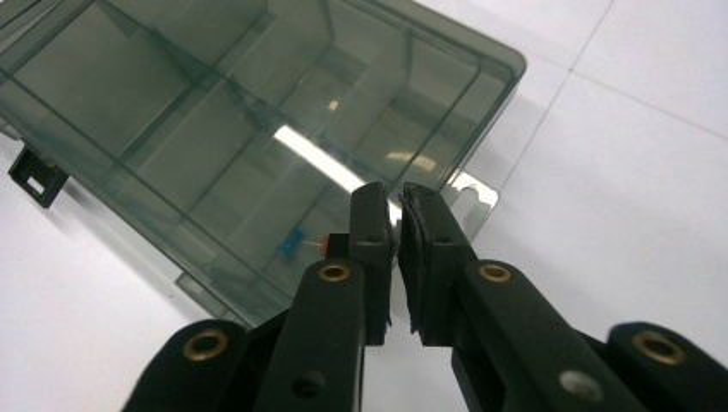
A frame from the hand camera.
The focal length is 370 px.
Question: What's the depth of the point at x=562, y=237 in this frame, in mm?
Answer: 164 mm

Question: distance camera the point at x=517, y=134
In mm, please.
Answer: 181 mm

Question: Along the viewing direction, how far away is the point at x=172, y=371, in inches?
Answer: 2.0 in

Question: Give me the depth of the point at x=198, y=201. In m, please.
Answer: 0.180 m

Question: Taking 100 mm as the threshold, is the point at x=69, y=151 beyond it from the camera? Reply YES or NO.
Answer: YES

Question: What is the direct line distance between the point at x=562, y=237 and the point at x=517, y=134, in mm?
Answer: 53 mm

